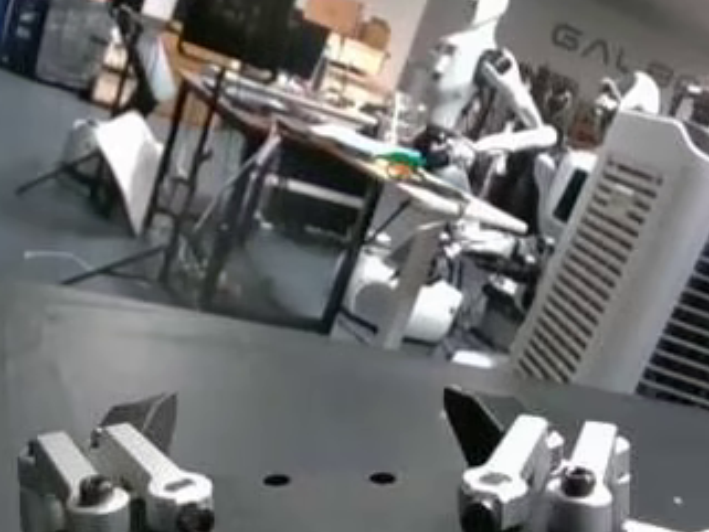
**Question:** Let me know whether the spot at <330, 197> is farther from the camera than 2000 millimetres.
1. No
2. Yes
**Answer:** 2.

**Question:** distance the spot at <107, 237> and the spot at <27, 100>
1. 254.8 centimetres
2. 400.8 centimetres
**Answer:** 1.

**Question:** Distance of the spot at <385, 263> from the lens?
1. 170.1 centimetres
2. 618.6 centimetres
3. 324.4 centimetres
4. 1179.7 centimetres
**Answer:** 3.

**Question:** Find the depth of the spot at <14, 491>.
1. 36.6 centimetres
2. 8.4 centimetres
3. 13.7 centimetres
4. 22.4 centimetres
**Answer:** 1.

